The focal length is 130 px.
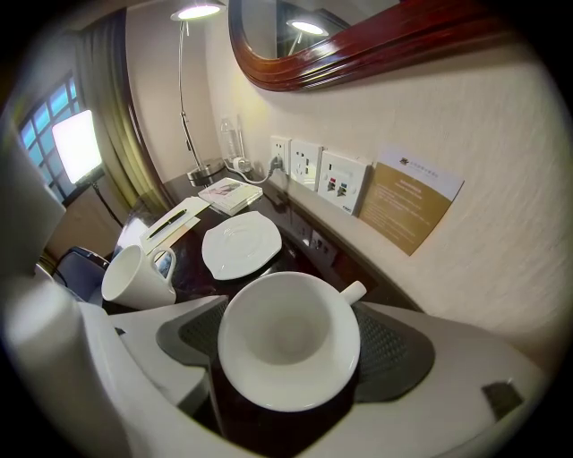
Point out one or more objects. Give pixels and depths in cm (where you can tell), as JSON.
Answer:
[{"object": "card", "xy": [407, 201], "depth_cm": 13.1}, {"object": "cup", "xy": [288, 340]}]

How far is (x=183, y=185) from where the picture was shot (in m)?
0.459

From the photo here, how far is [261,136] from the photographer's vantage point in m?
0.363

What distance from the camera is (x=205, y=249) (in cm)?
22.7

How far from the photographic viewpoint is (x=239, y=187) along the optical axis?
0.367 meters

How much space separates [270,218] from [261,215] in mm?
25

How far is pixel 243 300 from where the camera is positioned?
0.079 meters

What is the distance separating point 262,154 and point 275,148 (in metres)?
0.108

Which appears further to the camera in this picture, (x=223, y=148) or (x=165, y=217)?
(x=223, y=148)

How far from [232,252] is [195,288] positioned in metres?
0.085

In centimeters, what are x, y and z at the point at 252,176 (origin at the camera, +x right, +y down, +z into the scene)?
(-12.3, -19.3, 44.9)

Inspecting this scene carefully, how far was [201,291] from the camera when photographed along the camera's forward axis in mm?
181

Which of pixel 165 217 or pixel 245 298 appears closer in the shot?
pixel 245 298

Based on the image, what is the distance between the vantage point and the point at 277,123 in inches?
10.95

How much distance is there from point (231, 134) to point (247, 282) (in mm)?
612

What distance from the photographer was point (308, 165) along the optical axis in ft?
0.817

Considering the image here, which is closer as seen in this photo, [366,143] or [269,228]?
[366,143]

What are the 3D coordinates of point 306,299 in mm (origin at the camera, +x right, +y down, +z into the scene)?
(13, 48, 88)
